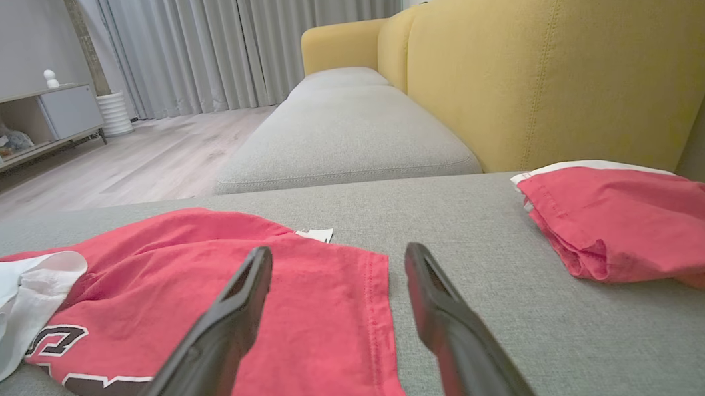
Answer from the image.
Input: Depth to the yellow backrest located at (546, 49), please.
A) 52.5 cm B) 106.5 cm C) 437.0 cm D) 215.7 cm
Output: A)
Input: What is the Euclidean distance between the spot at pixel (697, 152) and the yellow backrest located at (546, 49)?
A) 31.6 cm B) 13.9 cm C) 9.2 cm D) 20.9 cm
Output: A)
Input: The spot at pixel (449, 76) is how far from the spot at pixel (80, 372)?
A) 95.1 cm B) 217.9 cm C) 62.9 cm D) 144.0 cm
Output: A)
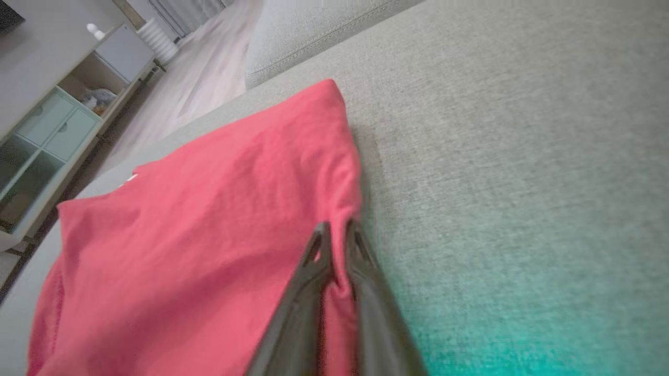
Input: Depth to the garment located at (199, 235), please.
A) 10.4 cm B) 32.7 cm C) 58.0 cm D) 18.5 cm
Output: A)
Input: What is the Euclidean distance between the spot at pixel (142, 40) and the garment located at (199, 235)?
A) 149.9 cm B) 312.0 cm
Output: B)
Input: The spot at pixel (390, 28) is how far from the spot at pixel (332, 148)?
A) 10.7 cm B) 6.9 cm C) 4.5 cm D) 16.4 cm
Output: D)
